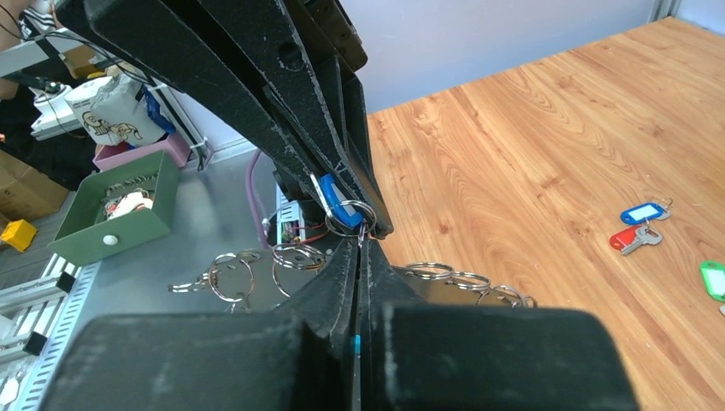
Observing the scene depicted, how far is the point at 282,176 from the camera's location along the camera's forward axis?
18.42 inches

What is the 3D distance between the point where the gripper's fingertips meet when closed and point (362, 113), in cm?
6.7

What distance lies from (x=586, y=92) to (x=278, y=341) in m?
0.753

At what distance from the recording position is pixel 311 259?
20.40 inches

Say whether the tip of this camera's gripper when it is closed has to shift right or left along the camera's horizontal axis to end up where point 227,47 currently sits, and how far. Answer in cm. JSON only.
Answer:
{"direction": "left", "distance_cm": 3.6}

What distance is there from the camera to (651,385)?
0.334m

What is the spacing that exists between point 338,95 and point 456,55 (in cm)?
69.2

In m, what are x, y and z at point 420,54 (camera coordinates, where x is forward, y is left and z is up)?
(0.744, -0.125, 0.303)

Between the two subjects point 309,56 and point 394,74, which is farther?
point 394,74

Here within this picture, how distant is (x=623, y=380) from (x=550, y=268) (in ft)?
1.505

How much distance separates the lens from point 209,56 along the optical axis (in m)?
0.114

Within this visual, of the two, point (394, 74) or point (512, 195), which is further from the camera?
point (394, 74)

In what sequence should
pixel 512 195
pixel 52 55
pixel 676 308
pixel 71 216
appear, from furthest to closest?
pixel 71 216 > pixel 52 55 > pixel 512 195 > pixel 676 308

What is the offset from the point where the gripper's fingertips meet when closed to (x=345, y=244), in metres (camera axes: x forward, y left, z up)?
(-0.014, -0.001, 0.003)

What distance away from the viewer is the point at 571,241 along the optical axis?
1.480 feet

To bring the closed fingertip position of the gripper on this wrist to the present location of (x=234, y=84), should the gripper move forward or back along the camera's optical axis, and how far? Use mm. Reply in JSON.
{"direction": "back", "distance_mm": 27}

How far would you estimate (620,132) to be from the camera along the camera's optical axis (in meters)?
0.553

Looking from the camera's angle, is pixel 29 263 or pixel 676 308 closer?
pixel 676 308

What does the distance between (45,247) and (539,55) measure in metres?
2.696

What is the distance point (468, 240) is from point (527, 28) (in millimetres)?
515

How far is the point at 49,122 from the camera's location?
1.098 meters

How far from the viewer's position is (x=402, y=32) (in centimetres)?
70.9

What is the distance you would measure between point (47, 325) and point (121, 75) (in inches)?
18.50

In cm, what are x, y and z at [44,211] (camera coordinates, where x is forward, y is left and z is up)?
(235.8, 204.1, -5.4)

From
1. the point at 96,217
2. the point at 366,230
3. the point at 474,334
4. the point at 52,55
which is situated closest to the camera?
the point at 474,334

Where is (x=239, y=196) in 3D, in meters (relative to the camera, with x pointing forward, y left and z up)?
(0.683, 0.222, 0.013)

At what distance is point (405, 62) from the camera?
0.752 meters
